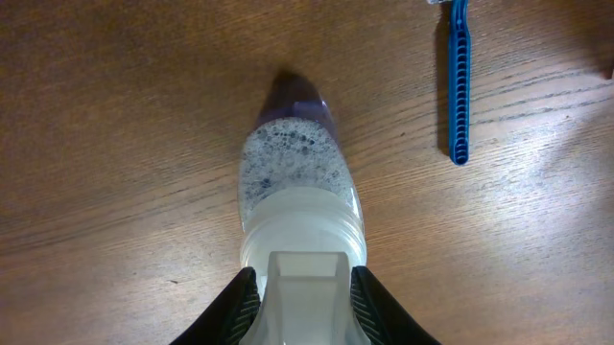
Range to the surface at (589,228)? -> 250 millimetres
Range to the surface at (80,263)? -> 255 millimetres
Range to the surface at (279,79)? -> 195 millimetres
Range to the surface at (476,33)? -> 185 millimetres
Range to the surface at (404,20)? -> 181 millimetres
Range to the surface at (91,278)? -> 262 millimetres
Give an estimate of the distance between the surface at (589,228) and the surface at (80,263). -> 418 millimetres
